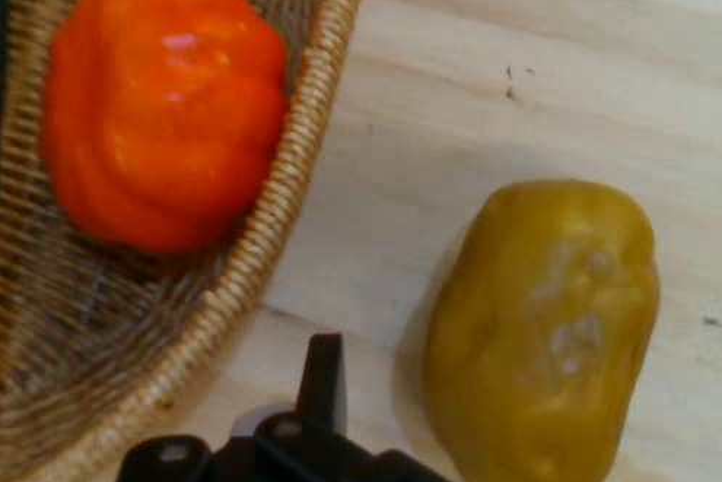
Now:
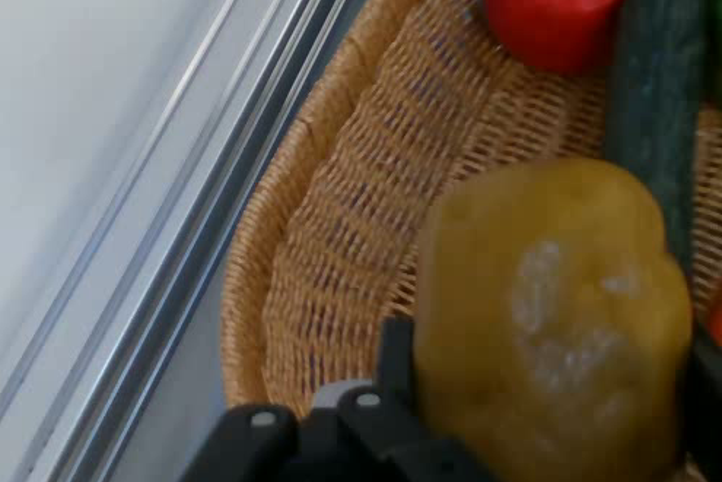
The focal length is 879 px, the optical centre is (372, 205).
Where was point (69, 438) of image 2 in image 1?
out of view
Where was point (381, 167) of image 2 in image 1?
out of view
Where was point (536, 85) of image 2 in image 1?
out of view
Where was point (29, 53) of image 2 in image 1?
out of view
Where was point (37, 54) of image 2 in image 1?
out of view
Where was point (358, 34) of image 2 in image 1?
out of view
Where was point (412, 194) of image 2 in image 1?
out of view
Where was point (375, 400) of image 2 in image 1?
on the gripper
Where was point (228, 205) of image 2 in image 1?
out of view
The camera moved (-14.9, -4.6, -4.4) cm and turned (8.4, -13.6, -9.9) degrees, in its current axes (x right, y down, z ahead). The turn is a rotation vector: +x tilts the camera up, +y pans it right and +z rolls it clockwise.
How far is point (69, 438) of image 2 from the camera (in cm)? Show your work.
Same point in image 1: out of view, so can't triangulate
Estimated depth ≈ 44.8 cm
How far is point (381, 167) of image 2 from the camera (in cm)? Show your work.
Same point in image 1: out of view, so can't triangulate
Estimated depth ≈ 40.4 cm
